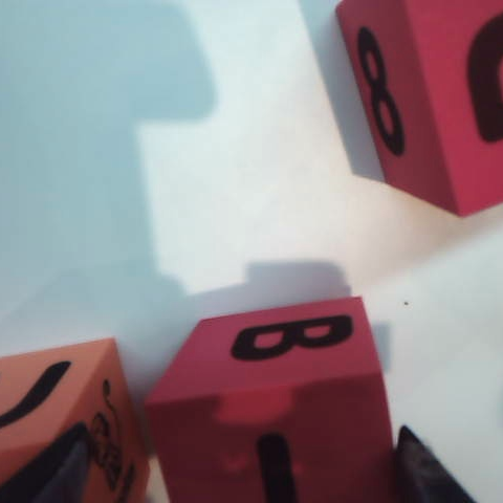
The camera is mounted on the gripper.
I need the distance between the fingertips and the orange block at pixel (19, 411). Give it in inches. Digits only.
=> 2.3
